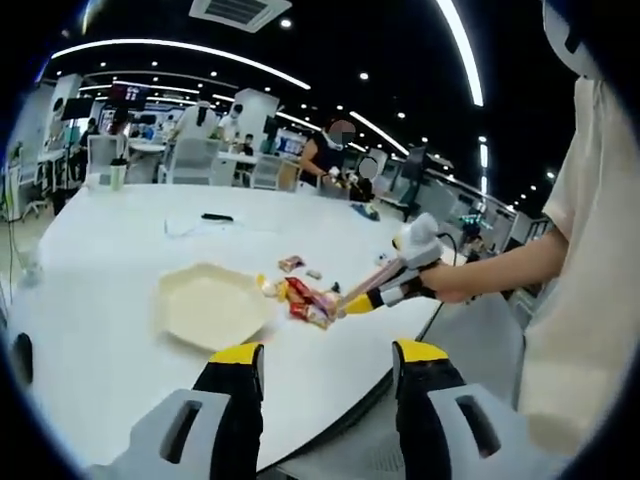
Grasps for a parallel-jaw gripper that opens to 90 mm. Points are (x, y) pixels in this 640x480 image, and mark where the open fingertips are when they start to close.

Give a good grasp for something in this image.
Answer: [[163, 349], [184, 326]]

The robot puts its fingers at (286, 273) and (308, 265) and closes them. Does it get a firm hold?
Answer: No

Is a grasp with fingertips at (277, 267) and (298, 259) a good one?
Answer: Yes

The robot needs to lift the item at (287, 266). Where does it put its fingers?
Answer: [[282, 258], [300, 271]]

